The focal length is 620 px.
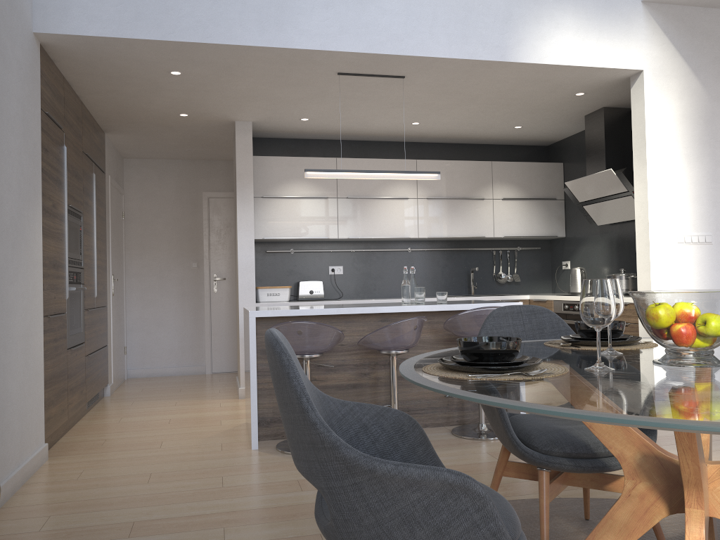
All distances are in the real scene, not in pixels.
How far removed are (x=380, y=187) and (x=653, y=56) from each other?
266 cm

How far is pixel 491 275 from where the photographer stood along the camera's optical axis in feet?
22.3

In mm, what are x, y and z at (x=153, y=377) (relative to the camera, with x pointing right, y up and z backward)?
(-2328, -1217, -7033)

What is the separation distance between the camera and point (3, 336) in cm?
302

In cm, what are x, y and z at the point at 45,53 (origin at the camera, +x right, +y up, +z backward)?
(-195, 134, -387)

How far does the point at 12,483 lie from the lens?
10.0ft

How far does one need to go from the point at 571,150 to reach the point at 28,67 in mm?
5065

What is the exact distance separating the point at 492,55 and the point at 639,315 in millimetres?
3091

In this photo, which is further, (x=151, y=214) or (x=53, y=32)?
(x=151, y=214)

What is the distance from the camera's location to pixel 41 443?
3.63 m

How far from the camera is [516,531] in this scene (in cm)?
137

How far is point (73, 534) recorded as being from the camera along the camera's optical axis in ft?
8.40

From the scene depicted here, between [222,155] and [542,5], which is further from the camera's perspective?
[222,155]

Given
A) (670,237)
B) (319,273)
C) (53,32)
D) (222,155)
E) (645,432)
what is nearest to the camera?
(645,432)

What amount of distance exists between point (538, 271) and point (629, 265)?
136cm

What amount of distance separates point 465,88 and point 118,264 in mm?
4033

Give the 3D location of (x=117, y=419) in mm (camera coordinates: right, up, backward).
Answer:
(-1875, -1153, -4813)

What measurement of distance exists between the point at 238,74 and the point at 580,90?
8.77 feet

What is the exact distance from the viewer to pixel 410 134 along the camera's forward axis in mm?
6306

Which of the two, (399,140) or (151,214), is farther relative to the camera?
(151,214)

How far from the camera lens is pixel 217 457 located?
367 cm

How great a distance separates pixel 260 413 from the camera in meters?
4.03

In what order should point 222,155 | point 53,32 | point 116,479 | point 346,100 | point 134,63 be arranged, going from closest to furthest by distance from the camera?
point 116,479
point 53,32
point 134,63
point 346,100
point 222,155
